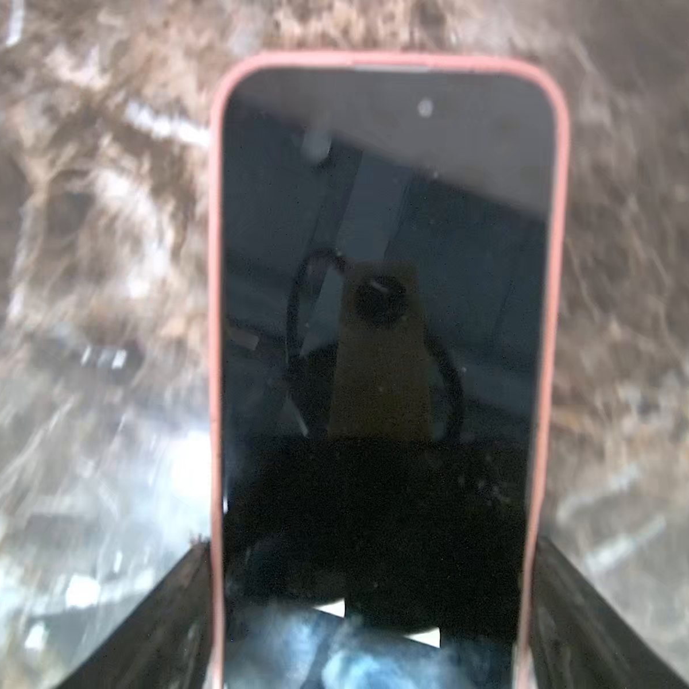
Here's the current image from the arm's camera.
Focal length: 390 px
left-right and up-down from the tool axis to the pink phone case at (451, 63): 0.7 in right; 4.0 in up
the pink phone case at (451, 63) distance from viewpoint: 3.5 in
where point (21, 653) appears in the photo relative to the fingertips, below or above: below
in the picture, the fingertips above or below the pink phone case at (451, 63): below
